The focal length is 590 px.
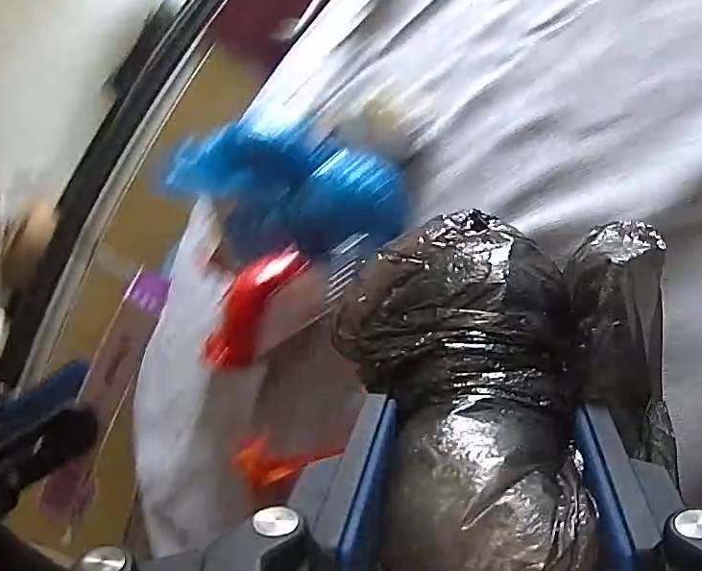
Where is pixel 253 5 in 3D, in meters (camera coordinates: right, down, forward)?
(-0.205, -0.517, 1.019)

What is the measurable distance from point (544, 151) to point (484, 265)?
0.139 meters

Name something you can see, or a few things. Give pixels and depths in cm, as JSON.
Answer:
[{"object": "orange wrapper", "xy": [267, 459], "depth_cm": 27.7}, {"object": "crumpled black plastic bag", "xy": [469, 310], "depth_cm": 12.6}]

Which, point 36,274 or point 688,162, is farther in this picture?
point 36,274

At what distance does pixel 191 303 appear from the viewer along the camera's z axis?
597 millimetres

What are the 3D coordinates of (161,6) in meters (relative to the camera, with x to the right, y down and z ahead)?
(-0.430, -0.576, 1.119)

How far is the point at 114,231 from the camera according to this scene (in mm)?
854

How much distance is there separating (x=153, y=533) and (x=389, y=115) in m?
0.357

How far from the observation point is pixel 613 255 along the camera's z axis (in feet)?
0.402

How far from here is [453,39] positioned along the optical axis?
384 mm

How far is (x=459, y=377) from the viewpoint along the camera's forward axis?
4.68 inches

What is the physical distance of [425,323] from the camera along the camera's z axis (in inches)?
5.06

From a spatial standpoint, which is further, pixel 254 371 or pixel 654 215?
pixel 254 371

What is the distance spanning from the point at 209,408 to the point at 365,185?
0.737 feet

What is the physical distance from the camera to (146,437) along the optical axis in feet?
1.745

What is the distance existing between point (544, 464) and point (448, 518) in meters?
0.020

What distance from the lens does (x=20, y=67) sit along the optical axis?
1269mm

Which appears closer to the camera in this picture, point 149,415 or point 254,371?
point 254,371
